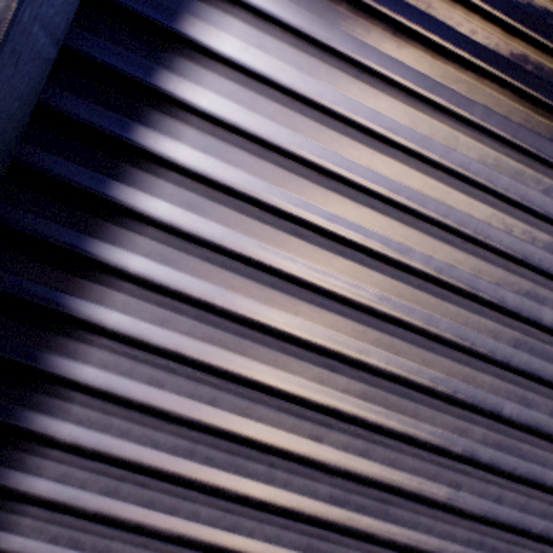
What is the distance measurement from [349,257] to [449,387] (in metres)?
0.45

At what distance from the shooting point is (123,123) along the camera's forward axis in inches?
47.9

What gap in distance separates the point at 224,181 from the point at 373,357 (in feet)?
1.92

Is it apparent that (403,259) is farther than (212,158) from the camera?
Yes

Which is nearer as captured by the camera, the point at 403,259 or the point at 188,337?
the point at 188,337

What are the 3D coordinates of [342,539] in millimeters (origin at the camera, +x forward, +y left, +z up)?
(1479, -168, -668)

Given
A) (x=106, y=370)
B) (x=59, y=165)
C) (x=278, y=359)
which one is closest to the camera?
(x=59, y=165)

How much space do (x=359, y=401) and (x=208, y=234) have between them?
1.88 ft

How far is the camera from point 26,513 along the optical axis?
1.29 meters

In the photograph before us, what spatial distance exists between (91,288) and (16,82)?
47 cm

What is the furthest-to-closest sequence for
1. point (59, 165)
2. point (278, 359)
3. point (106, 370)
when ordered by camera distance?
1. point (278, 359)
2. point (106, 370)
3. point (59, 165)

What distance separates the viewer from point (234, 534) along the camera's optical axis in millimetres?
1410

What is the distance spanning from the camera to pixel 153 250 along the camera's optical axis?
50.0 inches

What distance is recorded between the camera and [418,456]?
150 centimetres

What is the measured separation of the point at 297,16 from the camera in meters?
1.27

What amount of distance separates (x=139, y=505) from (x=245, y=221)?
712 millimetres

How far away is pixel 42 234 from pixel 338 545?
1.06 m

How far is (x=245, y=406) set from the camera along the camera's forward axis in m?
1.37

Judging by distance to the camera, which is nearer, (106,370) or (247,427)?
(106,370)

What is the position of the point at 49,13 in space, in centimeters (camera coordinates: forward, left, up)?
(99, 42, 49)

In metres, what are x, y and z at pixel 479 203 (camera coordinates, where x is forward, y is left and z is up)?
(1.44, -0.53, 0.19)

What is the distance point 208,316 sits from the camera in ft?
4.33

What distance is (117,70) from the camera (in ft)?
3.93
